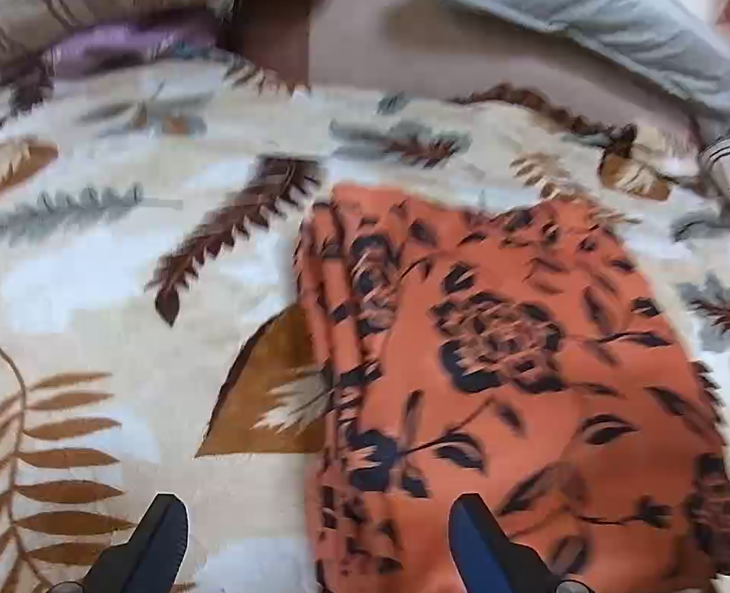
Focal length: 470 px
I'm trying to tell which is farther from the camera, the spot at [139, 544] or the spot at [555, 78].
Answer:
The spot at [555, 78]
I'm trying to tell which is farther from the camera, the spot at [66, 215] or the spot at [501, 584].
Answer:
The spot at [66, 215]
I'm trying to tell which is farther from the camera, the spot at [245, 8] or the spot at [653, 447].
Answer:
The spot at [245, 8]
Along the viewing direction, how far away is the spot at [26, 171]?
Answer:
Approx. 340 mm
